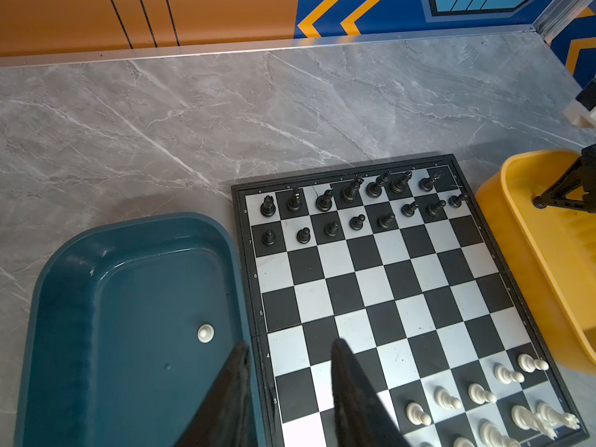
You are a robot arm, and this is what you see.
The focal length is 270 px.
Straight-line range from the fingertips to the board at x=410, y=288: 255 mm.
Your fingertips get to the white pawn at x=555, y=419 if you move the hand 257 mm to the right, 207 mm down and 82 mm forward.
The distance separating the dark blue plastic tray at x=119, y=372 from the fingertips is 252 mm.
